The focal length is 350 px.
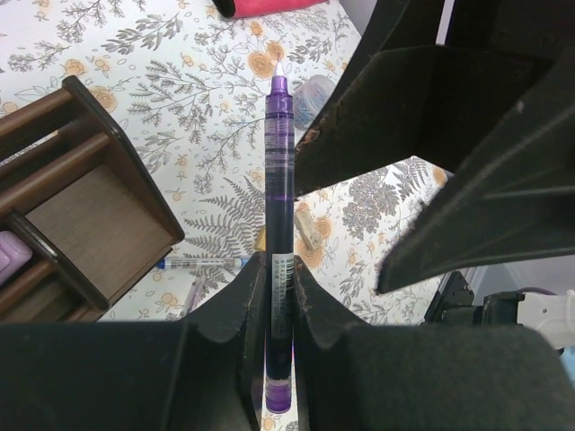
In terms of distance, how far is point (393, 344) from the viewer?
0.107ft

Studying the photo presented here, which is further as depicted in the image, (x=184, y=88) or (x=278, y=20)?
(x=278, y=20)

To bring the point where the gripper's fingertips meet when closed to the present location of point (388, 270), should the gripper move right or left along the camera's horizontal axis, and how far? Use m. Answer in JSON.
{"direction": "right", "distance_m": 0.030}

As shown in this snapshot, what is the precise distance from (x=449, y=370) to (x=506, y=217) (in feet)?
0.294

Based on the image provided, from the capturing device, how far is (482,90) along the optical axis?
0.137m

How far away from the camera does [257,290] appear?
0.102m

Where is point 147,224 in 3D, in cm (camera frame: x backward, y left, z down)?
(-27.7, 10.4, 0.4)

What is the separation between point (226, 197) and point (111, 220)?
0.559ft

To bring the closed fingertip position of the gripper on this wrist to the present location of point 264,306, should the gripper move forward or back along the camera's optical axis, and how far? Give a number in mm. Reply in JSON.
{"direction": "back", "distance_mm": 28}

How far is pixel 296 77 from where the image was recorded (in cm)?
51.9

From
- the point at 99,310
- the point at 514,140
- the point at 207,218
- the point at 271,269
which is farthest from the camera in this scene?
the point at 207,218

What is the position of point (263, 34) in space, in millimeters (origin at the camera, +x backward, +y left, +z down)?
(-499, 24, -263)

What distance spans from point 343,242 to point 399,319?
6.23 inches

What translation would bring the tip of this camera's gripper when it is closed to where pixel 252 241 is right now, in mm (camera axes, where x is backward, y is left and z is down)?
(-279, 32, 10)

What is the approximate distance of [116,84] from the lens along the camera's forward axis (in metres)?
0.371

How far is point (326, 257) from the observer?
0.488 metres

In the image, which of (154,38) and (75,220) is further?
(154,38)

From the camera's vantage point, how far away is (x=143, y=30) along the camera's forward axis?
0.399m

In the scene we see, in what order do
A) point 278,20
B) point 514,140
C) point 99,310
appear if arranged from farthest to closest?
point 278,20 → point 99,310 → point 514,140

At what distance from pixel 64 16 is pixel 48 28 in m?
0.023

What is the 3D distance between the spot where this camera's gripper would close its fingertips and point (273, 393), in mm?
51

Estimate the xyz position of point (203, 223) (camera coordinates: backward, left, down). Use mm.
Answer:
(-397, 87, 5)

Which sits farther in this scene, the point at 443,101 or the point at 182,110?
the point at 182,110

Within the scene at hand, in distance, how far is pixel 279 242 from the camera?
0.116 meters

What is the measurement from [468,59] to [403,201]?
0.491 meters

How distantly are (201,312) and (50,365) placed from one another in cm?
5.3

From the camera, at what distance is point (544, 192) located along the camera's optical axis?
0.319ft
